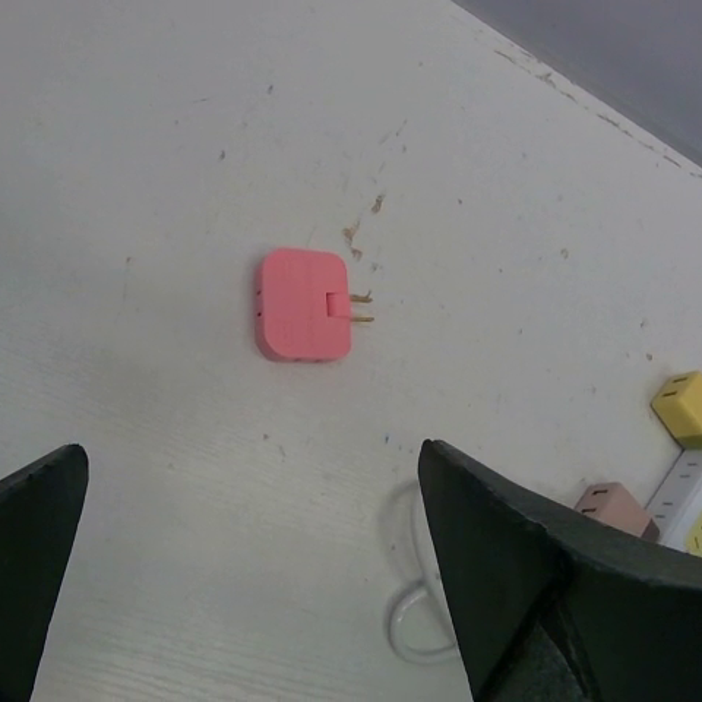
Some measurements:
Q: Which half of the photo, right or left, would you crop off to get rid of the yellow cube at (691,408)?
A: right
Q: Suppose a straight sweep across the picture passes the pink plug at (303,300) and then the yellow cube at (691,408). Does it end on the left or right side?
A: right
